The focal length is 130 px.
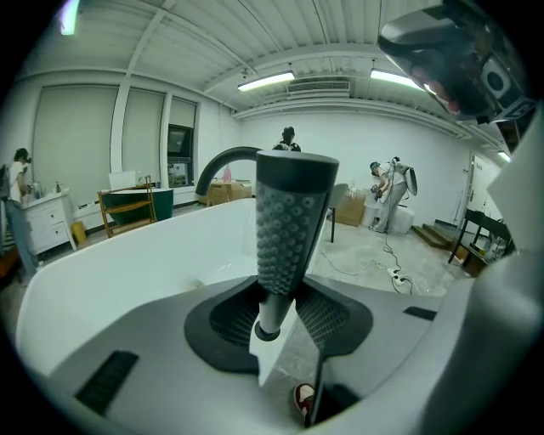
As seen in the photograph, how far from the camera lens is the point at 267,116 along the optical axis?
10.037ft

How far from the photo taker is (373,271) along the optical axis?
43.15 inches

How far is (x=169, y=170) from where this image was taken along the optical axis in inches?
89.84

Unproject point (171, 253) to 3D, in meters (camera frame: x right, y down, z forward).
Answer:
(-0.562, 0.205, 0.579)

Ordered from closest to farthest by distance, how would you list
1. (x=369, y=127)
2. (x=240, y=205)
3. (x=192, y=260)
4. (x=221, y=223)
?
(x=192, y=260)
(x=221, y=223)
(x=240, y=205)
(x=369, y=127)

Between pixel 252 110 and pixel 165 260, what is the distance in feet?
12.306

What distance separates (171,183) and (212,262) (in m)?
2.671

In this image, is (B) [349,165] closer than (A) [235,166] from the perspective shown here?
Yes

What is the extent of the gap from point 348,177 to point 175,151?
4007 millimetres

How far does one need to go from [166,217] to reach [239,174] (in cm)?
252.2

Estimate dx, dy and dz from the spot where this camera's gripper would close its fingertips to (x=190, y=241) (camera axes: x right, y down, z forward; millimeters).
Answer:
(-514, 102, 584)

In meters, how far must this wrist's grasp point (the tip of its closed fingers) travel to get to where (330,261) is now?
1.382

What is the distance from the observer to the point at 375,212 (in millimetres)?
2125

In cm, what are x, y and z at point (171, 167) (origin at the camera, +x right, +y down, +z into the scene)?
(-227.8, -107.8, 230.3)

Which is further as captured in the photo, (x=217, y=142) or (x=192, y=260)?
(x=217, y=142)

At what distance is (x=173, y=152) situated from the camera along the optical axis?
2.258m

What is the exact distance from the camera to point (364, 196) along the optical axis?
2.069 meters

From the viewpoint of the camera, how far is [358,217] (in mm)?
2186

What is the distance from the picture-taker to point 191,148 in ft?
8.529

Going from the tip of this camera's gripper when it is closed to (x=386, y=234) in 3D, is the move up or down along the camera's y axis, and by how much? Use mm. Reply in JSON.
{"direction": "down", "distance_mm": 294}

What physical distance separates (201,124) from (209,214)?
3.042m

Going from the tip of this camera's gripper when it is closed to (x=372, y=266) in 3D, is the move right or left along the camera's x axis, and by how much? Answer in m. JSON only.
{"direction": "right", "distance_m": 1.090}

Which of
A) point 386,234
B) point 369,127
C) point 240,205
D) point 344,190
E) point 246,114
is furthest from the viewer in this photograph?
point 246,114

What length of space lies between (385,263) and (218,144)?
4192 mm

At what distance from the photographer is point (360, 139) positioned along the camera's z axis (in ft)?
7.690

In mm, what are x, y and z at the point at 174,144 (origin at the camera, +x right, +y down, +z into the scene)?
(-2206, -1609, 2208)

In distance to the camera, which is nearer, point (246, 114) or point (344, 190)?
point (344, 190)
